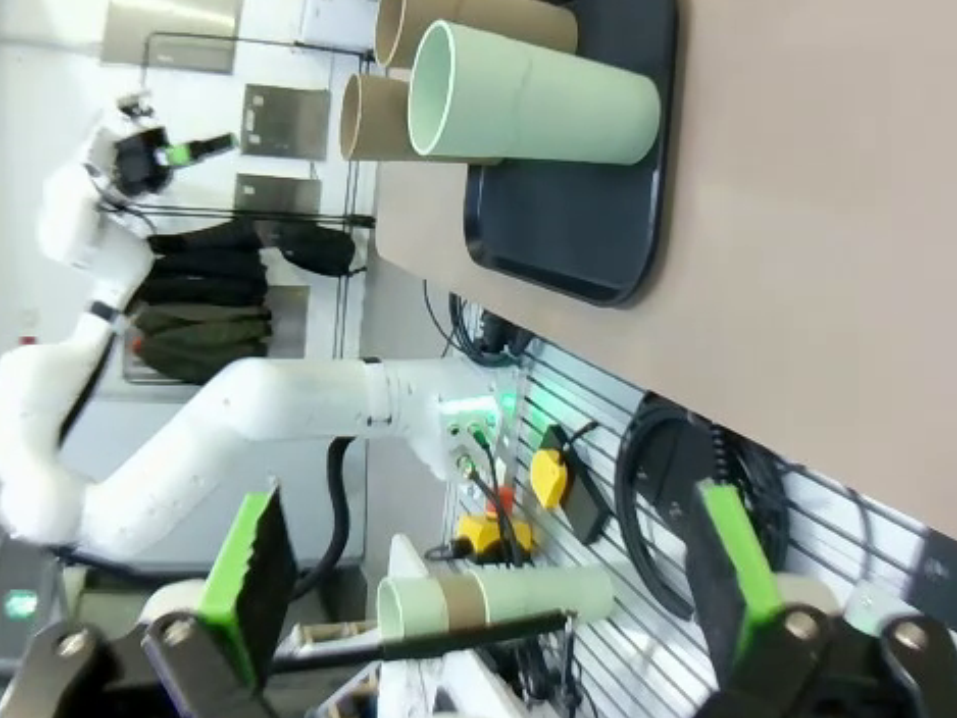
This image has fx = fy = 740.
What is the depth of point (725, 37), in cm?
43.1
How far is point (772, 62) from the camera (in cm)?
39.1
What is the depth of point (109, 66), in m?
3.821
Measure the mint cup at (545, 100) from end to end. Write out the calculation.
Actual size ~ 17.4 cm
Opposite edges: (410, 86), (659, 113)
Size in pixels = sqrt((659 - 410)**2 + (113 - 86)**2) = 250 px
